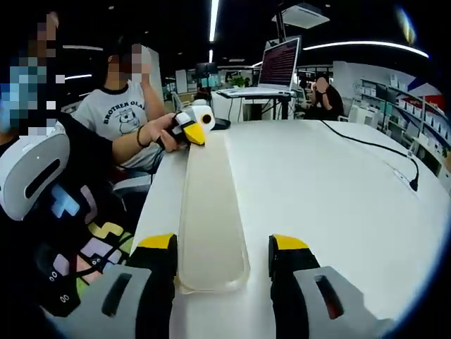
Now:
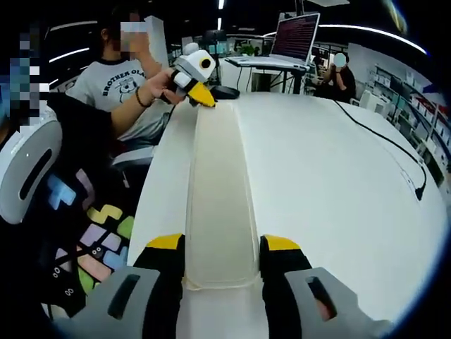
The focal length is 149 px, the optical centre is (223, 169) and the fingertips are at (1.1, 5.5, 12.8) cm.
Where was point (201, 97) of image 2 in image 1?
[194, 134]
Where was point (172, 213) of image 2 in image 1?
[170, 228]
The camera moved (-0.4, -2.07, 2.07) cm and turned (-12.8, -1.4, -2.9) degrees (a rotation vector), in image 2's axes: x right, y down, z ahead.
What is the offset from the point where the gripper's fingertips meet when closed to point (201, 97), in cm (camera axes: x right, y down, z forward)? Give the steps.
Match in image 1: (194, 134)
Lens distortion: too large to triangulate
Estimated depth ≈ 21.5 cm
Right of the camera ≈ -3.6 cm
Down from the camera ≈ -11.4 cm
Offset = (right, down, depth) - fingertips = (-3.6, -11.4, 21.5) - (1.1, 5.5, 12.8) = (-4.7, -16.9, 8.7) cm
Would closing now pinch that exact spot? no
